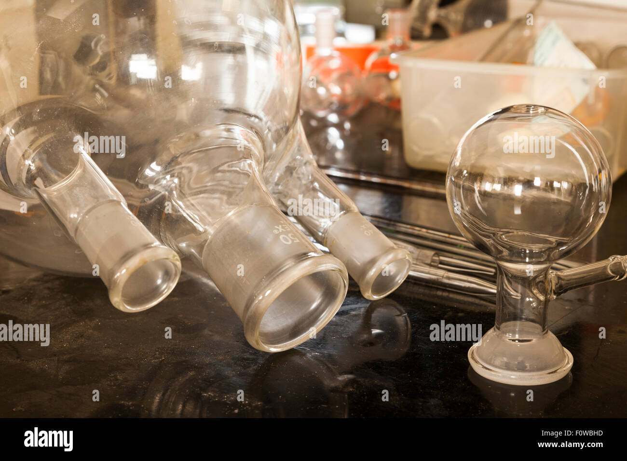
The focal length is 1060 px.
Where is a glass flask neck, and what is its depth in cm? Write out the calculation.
Position in the image: (522, 300)
Edges: (521, 264), (523, 339)
Size in pixels = √((523 − 521)² + (339 − 264)²) = 75 px
Actual size ≈ 4.0 cm
Depth = focal length × actual size / size in pixels = 1060 × 4.0 / 75 = 56.5 cm
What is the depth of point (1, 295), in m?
0.667
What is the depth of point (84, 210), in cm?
56.4
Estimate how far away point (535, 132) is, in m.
0.553
